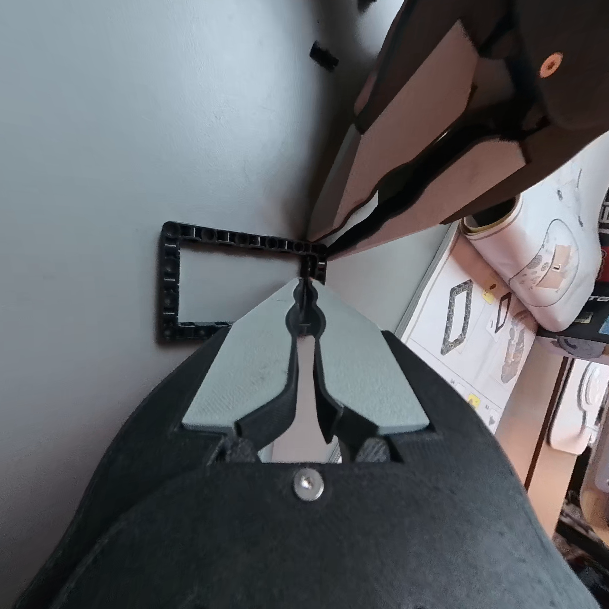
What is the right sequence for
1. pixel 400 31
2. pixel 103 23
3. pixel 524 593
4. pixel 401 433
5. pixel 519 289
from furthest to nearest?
pixel 519 289 → pixel 103 23 → pixel 400 31 → pixel 401 433 → pixel 524 593

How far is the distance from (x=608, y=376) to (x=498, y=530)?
59.5cm

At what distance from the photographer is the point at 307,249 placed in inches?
6.02

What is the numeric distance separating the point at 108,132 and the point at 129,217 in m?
0.035

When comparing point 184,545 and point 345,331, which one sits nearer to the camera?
point 184,545

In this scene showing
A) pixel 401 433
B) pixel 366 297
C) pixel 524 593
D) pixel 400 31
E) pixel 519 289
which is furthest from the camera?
pixel 519 289

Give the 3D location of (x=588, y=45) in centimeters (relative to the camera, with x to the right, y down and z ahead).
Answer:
(9.1, -8.2, 8.2)

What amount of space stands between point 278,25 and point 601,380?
0.608 metres

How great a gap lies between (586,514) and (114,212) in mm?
537

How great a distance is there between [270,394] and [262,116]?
142 mm

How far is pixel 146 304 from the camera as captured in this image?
126 millimetres

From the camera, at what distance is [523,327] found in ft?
0.915

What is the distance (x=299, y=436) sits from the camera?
0.173 metres

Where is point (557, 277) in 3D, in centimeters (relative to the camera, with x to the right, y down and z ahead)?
(22.3, -2.4, 22.6)

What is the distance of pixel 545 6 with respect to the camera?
0.250ft

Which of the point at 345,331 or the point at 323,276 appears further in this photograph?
the point at 323,276

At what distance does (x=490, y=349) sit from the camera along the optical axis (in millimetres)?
257

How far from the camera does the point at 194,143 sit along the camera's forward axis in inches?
4.98

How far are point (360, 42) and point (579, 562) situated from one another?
2.656 m

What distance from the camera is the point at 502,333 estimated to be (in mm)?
262

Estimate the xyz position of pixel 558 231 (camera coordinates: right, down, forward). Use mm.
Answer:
(211, -61, 214)

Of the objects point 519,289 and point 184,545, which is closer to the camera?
point 184,545

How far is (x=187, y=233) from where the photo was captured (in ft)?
0.410
